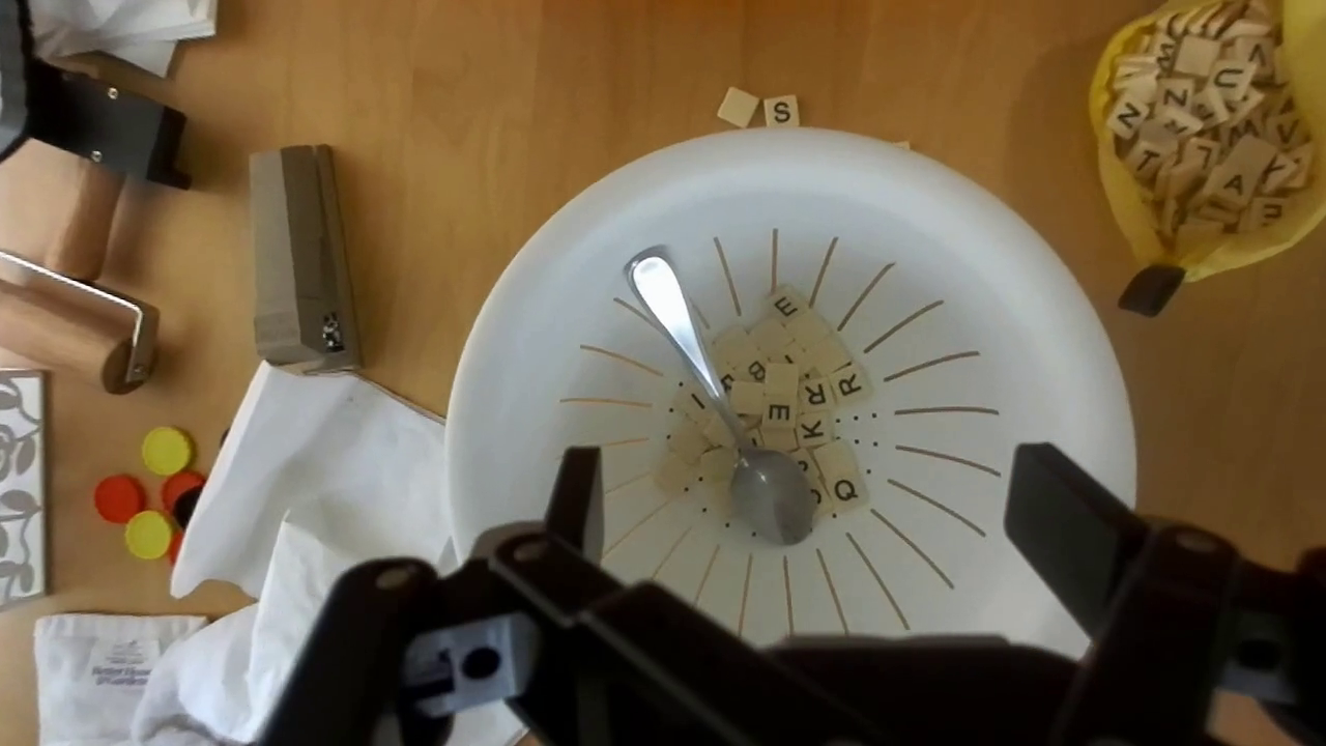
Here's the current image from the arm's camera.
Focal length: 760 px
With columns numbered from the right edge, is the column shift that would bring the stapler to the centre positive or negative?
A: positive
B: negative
B
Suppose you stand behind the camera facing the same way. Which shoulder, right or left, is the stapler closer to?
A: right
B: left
B
